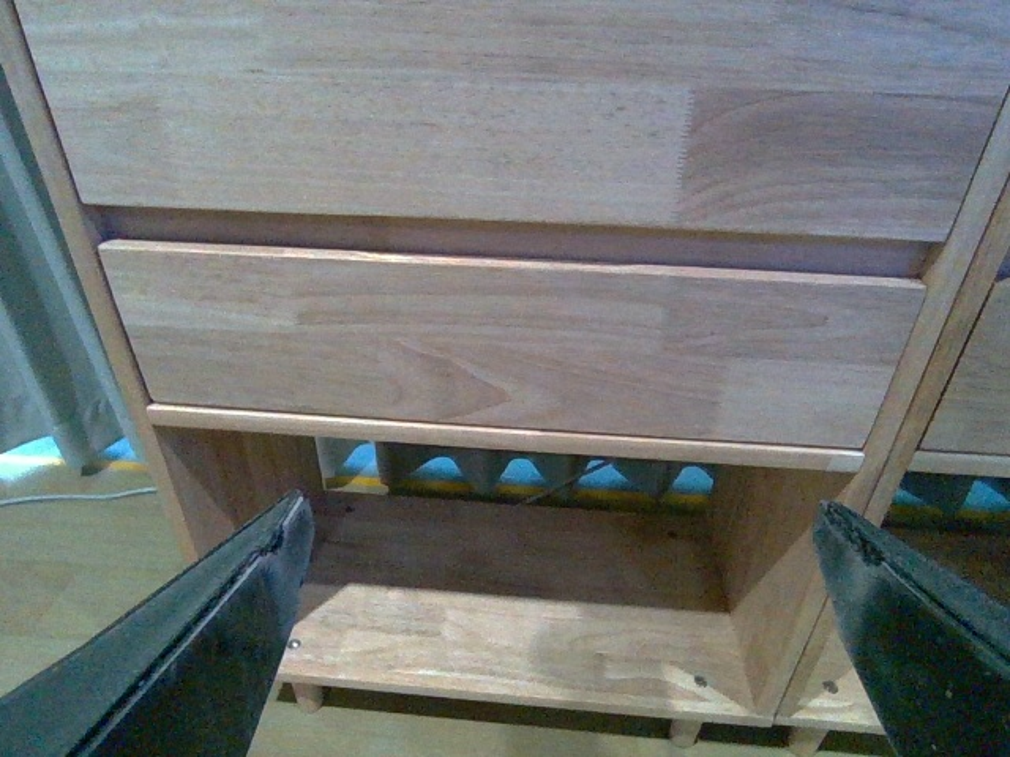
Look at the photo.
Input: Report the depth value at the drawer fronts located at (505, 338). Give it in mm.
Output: 430 mm
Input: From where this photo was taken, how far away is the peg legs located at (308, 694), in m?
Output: 0.738 m
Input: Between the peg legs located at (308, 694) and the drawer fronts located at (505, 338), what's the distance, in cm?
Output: 55.3 cm
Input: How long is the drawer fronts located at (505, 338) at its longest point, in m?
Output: 0.538 m
